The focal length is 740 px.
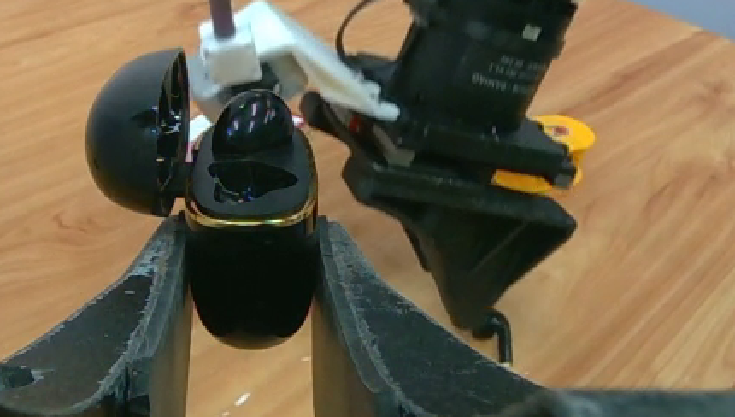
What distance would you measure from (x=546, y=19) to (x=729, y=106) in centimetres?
38.9

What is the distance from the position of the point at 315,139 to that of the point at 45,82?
20.6 centimetres

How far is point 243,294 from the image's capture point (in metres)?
0.10

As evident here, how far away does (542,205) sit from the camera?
31.8cm

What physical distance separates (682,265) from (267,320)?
1.336ft

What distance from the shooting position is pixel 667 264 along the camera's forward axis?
17.91 inches

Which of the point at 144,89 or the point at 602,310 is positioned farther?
the point at 602,310

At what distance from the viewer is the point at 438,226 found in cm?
31.2

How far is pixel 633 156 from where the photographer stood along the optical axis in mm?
538

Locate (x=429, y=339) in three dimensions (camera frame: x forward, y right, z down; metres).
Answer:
(0.089, 0.007, 0.015)

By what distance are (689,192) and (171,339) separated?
48.4cm

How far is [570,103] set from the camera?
0.58 meters

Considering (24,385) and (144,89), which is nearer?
(24,385)

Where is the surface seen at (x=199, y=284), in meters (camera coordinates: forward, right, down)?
(0.119, -0.028, 0.012)

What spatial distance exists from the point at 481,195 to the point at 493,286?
0.06 m

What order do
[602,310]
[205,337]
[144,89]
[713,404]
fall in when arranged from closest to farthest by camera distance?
[713,404] → [205,337] → [144,89] → [602,310]

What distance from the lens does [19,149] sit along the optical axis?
45.2 centimetres

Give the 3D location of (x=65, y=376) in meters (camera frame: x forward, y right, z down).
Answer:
(0.073, -0.031, 0.017)

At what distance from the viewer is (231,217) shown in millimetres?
114

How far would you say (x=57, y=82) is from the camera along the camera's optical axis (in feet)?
1.69

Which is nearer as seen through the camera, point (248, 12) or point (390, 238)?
point (248, 12)

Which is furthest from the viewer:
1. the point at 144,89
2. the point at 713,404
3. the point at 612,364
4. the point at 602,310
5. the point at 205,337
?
the point at 602,310
